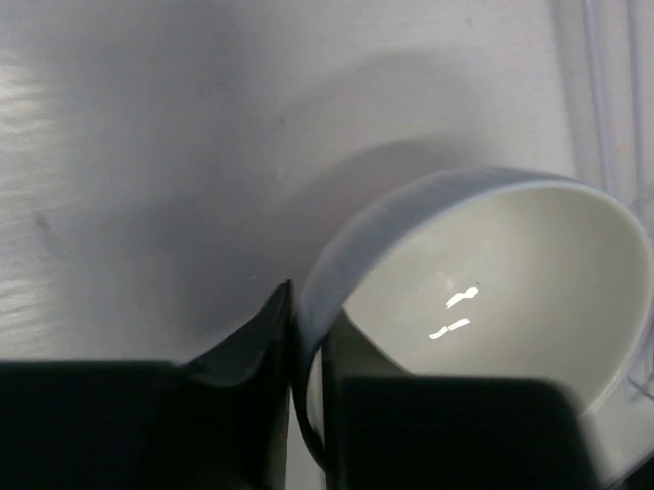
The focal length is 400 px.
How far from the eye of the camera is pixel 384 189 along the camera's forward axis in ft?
0.56

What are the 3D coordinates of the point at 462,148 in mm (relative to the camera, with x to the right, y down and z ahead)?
(63, -46, 184)

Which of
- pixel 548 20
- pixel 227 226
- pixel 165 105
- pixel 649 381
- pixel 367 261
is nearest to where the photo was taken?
pixel 367 261

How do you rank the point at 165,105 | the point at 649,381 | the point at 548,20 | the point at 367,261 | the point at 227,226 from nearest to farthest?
the point at 367,261 < the point at 165,105 < the point at 227,226 < the point at 548,20 < the point at 649,381

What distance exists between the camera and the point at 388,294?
0.18 metres

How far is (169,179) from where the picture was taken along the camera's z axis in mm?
130

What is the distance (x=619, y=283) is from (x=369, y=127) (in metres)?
0.10

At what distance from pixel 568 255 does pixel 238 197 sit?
12.1cm

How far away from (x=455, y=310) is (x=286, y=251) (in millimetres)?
82

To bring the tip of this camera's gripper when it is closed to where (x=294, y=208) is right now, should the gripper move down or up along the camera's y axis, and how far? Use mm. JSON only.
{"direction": "up", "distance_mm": 33}

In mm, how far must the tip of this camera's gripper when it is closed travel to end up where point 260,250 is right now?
26

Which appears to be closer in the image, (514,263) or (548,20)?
(514,263)

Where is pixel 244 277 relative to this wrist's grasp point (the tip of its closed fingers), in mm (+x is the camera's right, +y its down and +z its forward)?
(-25, -6, 5)

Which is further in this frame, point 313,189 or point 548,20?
point 548,20

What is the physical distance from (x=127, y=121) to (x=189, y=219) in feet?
0.12

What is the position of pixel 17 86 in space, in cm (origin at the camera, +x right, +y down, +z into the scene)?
(-8.2, -4.3, 10.5)

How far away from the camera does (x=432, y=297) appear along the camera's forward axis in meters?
0.18

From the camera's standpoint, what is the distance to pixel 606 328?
143mm

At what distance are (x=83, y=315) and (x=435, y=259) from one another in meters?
0.14

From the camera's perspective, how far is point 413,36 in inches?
6.06

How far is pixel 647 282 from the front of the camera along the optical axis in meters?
0.13

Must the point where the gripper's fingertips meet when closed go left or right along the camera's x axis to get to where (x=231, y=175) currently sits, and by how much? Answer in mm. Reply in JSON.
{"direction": "left", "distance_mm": 27}

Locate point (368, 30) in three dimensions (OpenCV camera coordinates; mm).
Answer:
(16, -79, 145)

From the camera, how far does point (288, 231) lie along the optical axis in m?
0.16

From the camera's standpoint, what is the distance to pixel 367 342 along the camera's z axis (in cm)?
9.2

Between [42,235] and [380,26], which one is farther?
[380,26]

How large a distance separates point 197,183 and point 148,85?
33 millimetres
